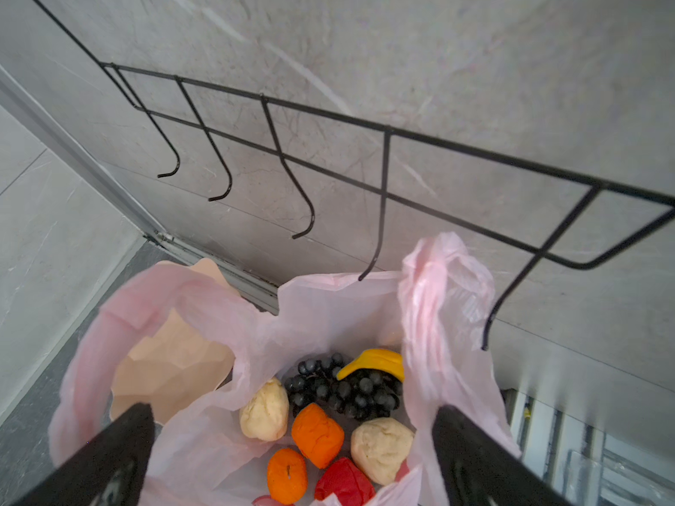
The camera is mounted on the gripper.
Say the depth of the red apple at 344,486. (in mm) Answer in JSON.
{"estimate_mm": 341}
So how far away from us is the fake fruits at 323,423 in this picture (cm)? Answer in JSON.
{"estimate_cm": 36.6}
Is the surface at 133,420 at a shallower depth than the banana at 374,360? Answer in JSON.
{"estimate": true}
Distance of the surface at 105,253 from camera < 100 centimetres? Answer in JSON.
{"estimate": true}
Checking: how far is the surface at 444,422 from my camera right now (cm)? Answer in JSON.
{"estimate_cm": 9.8}
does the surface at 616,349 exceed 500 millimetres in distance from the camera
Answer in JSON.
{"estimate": false}
